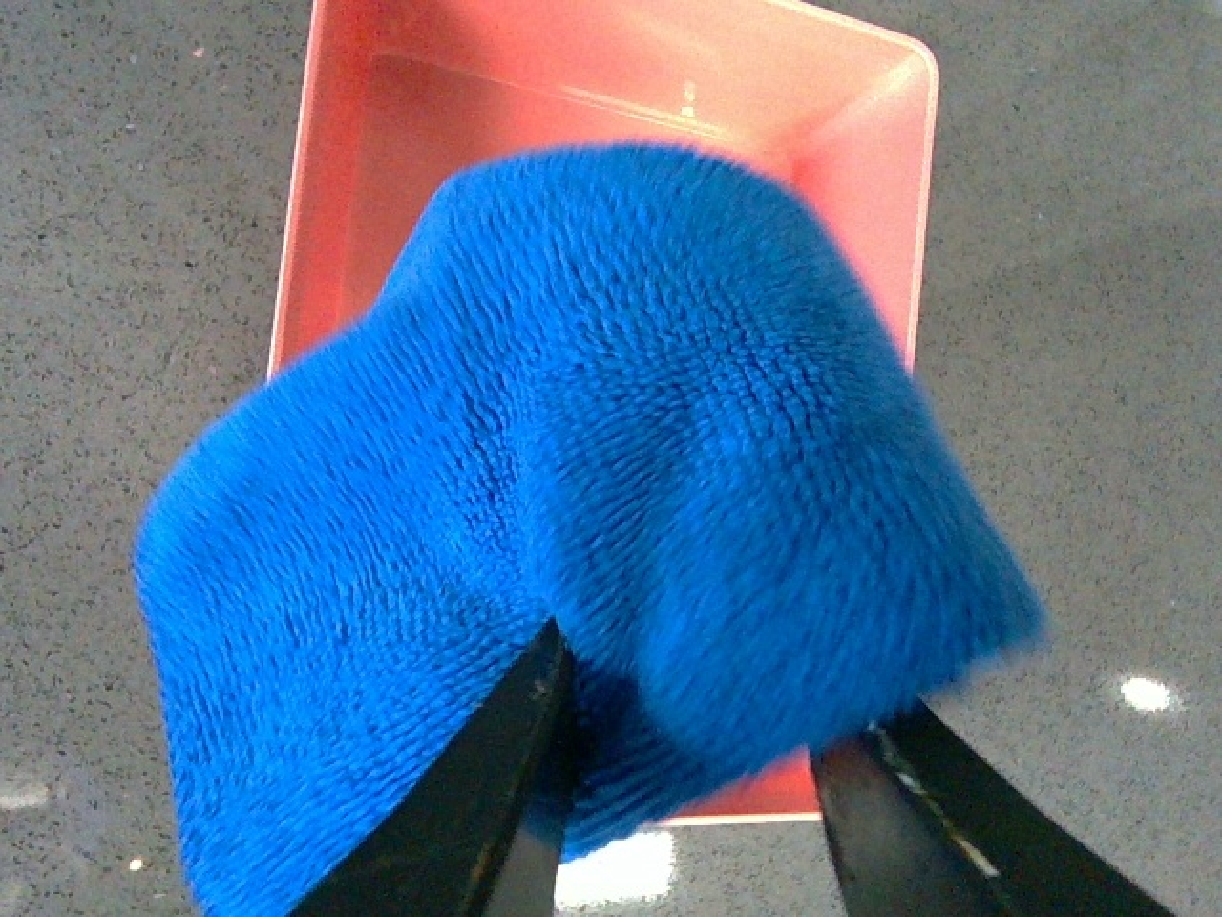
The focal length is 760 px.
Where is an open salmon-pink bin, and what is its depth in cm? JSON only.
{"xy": [611, 96], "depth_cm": 36.0}
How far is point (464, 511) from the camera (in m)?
0.112
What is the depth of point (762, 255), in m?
0.101
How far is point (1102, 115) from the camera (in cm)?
48.5
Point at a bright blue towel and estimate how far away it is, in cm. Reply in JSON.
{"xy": [575, 516], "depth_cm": 9.3}
